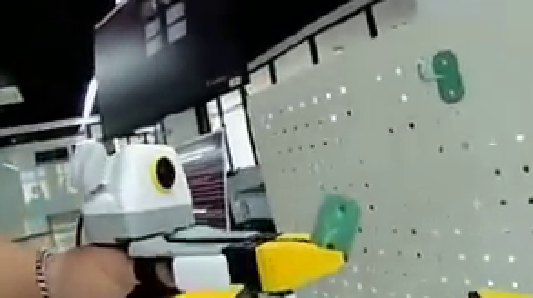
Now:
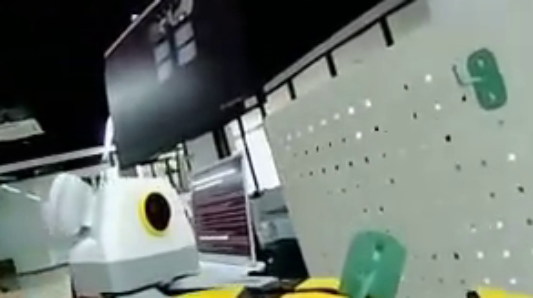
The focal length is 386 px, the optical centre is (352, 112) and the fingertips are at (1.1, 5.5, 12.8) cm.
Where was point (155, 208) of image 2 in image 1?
[164, 170]
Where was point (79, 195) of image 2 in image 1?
[101, 154]
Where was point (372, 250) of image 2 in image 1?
[336, 210]
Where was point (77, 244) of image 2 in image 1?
[91, 199]
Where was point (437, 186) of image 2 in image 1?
[402, 168]
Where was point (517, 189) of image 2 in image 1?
[478, 175]
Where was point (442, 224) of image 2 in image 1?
[408, 203]
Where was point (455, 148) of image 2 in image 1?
[419, 134]
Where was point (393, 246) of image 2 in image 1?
[353, 206]
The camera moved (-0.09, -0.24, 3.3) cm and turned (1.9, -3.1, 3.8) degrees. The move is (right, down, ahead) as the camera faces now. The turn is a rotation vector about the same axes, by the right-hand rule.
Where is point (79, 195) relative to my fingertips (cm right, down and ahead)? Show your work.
In image 1: (101, 154)
Lens distortion: too large to triangulate
Depth ≈ 17.5 cm
Right of the camera ≈ -15.5 cm
Down from the camera ≈ 4.7 cm
Offset = (right, down, depth) - fingertips = (-15.5, 4.7, 17.5) - (1.1, 5.5, 12.8) = (-16.6, -0.8, 4.7) cm
Would the fingertips close on that exact spot? no
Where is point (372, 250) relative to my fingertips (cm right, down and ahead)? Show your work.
In image 1: (336, 210)
Lens distortion: too large to triangulate
Depth ≈ 16.1 cm
Right of the camera ≈ 0.9 cm
Down from the camera ≈ 6.0 cm
Offset = (right, down, depth) - fingertips = (0.9, 6.0, 16.1) - (1.1, 5.5, 12.8) = (-0.2, 0.5, 3.3) cm
Would the fingertips close on that exact spot? no
